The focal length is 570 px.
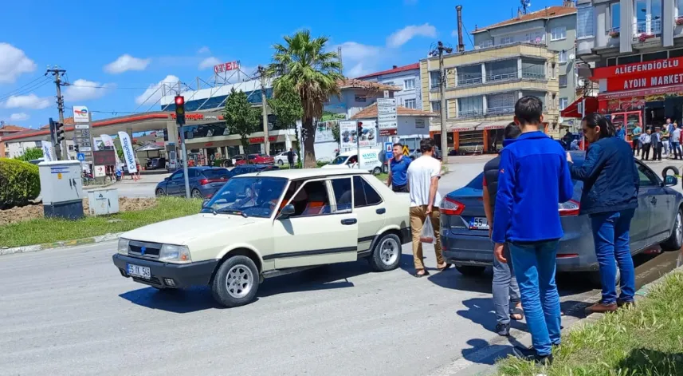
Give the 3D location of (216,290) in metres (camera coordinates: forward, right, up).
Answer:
(6.52, -1.43, -1.18)

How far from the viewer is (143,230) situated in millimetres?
7070

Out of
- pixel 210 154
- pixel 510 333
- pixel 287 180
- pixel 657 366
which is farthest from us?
pixel 210 154

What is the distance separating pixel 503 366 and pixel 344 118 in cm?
5437

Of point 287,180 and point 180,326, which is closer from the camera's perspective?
point 180,326

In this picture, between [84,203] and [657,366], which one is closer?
[657,366]

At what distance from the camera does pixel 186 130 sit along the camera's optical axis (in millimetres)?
74438

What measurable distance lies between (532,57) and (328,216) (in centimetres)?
5470

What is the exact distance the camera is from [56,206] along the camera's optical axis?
50.4ft

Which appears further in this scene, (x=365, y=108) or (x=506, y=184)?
(x=365, y=108)

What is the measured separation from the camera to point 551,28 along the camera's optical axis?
67250 millimetres

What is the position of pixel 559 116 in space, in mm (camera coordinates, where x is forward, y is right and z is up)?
(61594, 23572, 7771)

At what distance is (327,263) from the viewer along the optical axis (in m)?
7.42

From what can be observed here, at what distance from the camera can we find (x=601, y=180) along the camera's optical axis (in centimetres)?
532

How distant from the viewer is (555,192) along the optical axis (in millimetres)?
3973

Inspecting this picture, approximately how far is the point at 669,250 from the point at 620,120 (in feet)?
79.6

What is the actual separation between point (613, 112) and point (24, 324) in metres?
32.8

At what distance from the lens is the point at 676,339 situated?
4.45 m

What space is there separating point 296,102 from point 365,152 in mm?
6807

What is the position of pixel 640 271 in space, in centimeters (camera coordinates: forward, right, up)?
(736, 387, -108)

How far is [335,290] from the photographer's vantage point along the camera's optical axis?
24.4 feet

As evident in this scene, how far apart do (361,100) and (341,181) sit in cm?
5215

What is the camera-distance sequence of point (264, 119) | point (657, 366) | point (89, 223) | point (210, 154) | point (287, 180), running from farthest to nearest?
point (210, 154), point (264, 119), point (89, 223), point (287, 180), point (657, 366)
